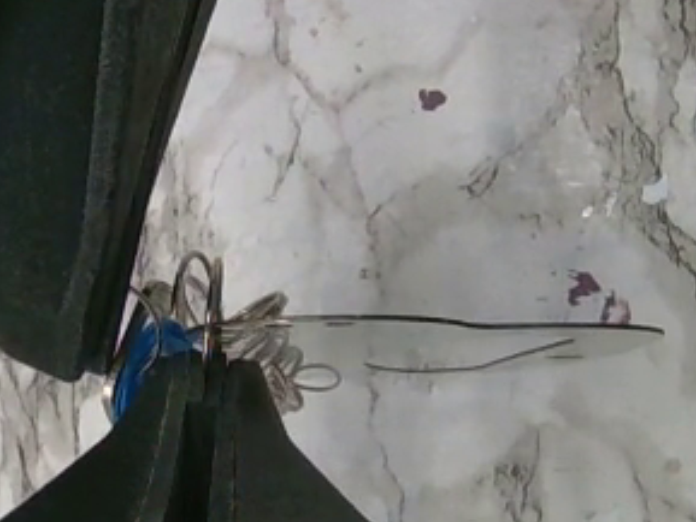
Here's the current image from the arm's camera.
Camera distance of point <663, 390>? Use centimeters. Around 26.5 cm.
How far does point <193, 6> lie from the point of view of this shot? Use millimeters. It's 118 mm away.
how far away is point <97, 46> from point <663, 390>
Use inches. 8.2 in
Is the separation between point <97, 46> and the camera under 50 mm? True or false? false
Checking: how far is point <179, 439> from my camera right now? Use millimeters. The depth is 108 mm.
